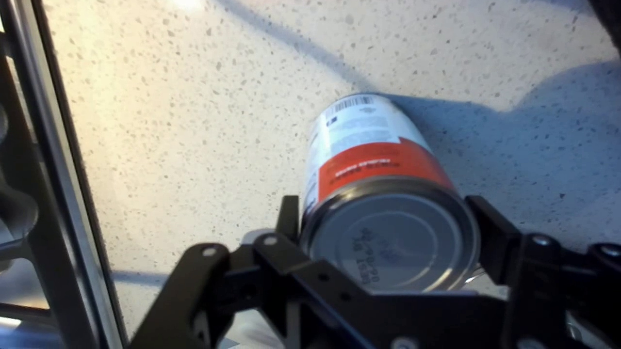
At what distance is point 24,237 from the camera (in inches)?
9.20

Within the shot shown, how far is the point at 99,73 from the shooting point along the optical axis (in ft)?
0.737

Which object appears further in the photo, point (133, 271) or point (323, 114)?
point (133, 271)

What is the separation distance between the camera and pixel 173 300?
0.091 m

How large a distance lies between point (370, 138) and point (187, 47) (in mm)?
131

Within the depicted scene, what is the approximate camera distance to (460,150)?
0.803 feet

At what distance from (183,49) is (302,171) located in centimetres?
11.0

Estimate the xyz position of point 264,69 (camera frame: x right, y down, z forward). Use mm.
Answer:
(-31, -67, 222)

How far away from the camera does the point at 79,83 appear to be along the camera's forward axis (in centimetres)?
22.8

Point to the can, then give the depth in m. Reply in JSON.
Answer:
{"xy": [383, 227], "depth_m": 0.139}

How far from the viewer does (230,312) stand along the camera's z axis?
116 millimetres

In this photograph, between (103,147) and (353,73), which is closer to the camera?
(353,73)

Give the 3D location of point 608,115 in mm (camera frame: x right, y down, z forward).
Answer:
(191, -39, 230)

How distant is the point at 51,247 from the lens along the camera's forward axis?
24.8 centimetres

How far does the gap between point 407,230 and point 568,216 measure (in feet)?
0.664

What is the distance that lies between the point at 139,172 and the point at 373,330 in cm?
23.4

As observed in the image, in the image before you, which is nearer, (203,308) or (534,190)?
(203,308)

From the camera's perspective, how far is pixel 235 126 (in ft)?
0.792
